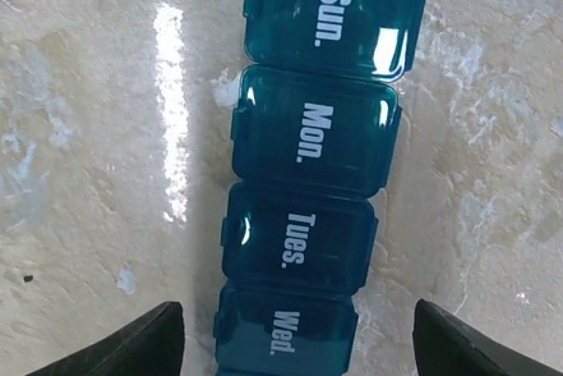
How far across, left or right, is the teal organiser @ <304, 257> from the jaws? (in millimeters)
Right: 2 millimetres
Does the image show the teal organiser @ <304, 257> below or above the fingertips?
Above
